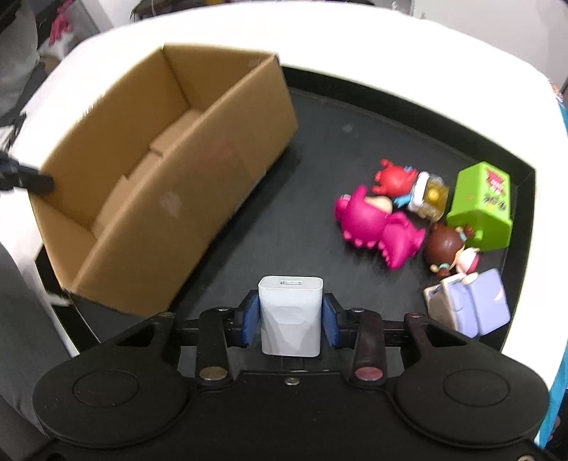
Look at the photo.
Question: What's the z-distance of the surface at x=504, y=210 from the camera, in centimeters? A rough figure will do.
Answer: 15 centimeters

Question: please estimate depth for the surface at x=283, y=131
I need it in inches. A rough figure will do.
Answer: 8 inches

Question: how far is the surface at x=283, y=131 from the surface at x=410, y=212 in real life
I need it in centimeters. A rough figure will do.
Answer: 13 centimeters

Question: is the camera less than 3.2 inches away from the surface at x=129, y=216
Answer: No

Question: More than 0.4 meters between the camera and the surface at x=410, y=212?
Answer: No

